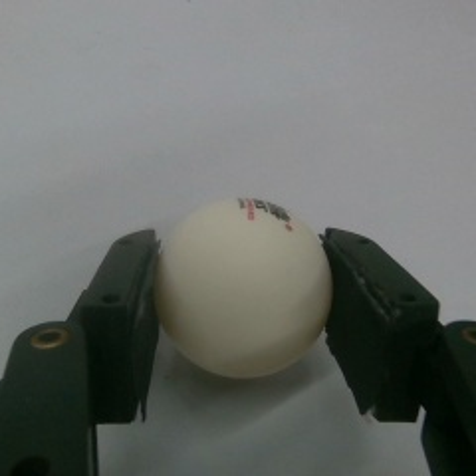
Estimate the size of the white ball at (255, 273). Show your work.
Actual size: about 3.3 cm
Edges: (179, 350), (304, 225)
Size in the image = sqrt((304 - 179)^2 + (350 - 225)^2) = 177 px
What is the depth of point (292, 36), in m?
0.193
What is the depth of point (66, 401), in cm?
5.5
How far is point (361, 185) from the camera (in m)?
0.146
